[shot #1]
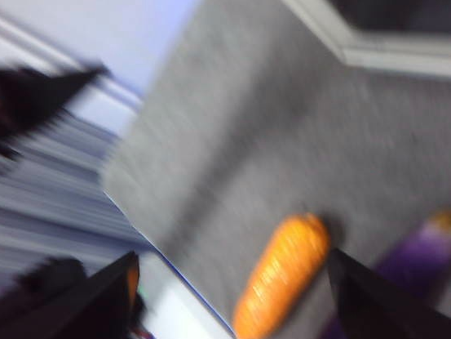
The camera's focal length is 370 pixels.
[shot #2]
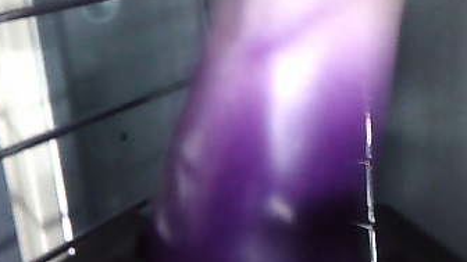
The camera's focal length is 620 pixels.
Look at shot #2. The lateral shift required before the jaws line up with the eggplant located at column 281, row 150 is 3 mm right.
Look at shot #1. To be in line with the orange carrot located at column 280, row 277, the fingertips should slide 41 mm right.
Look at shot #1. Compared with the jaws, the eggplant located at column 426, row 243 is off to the right.
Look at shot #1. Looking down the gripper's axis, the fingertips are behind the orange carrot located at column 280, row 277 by 168 mm.
